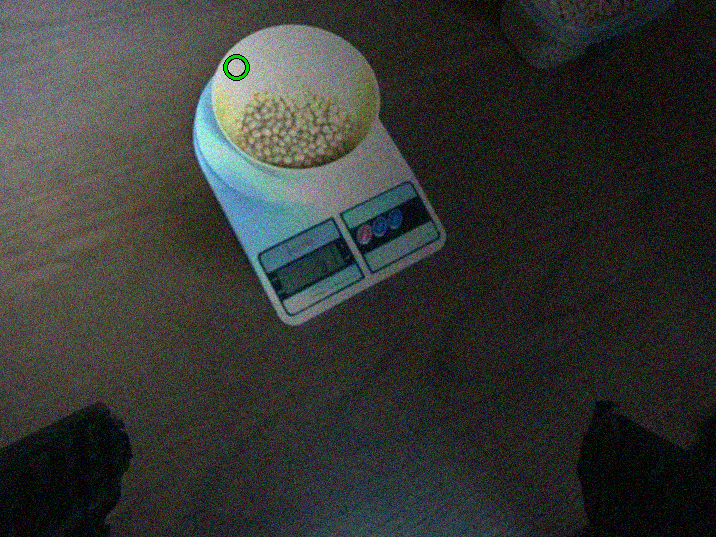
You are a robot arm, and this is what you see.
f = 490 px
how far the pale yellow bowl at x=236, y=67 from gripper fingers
The straight-line distance between the gripper tips and the pale yellow bowl at x=236, y=67 is 32.9 cm.
